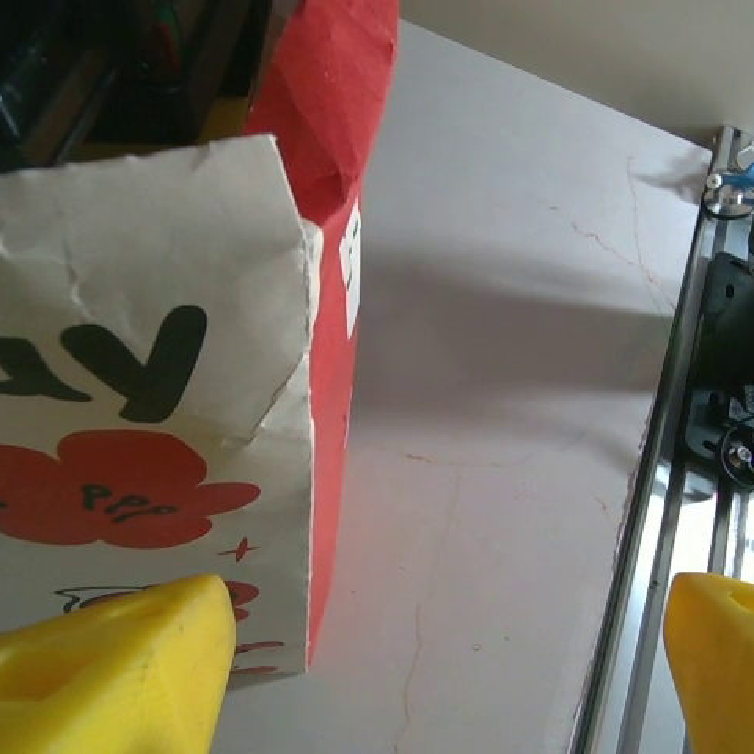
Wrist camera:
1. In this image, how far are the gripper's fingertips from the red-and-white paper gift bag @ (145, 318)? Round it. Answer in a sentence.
The Euclidean distance from the gripper fingertips to the red-and-white paper gift bag is 0.06 m.
